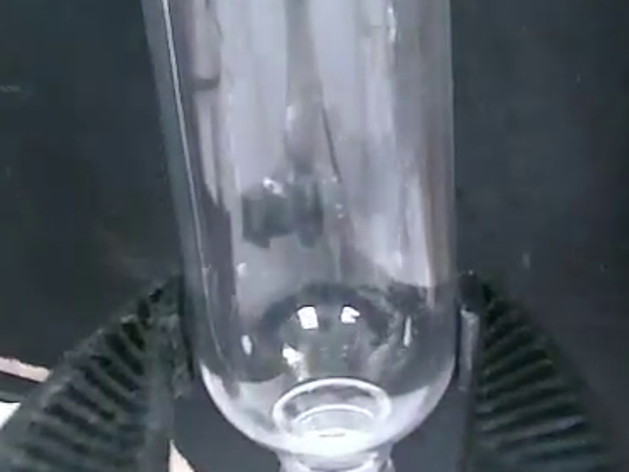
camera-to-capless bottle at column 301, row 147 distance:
10.9cm
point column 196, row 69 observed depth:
10.9cm
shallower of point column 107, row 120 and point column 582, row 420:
point column 582, row 420
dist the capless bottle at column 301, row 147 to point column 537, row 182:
8.5cm
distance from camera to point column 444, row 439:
21.8cm
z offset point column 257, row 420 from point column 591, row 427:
2.3cm
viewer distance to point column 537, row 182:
17.6cm
